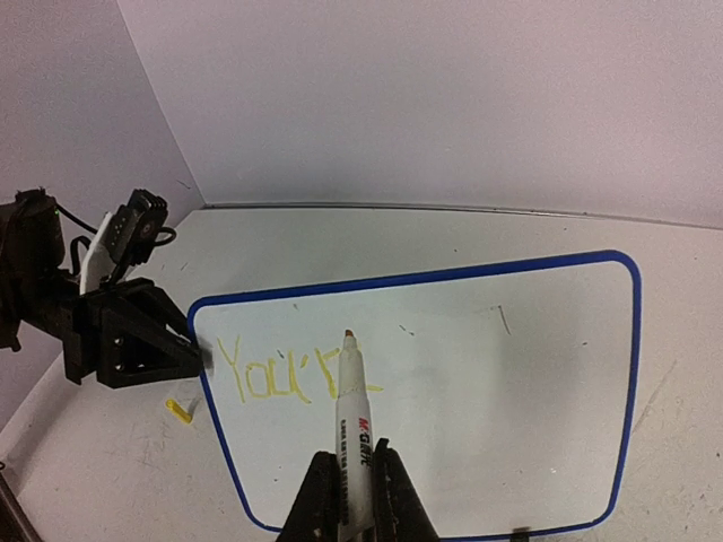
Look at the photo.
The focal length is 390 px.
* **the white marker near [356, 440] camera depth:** 9 centimetres
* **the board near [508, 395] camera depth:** 22 centimetres
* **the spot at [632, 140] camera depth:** 44 centimetres
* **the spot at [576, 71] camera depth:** 42 centimetres
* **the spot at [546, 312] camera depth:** 20 centimetres
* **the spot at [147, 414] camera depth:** 44 centimetres
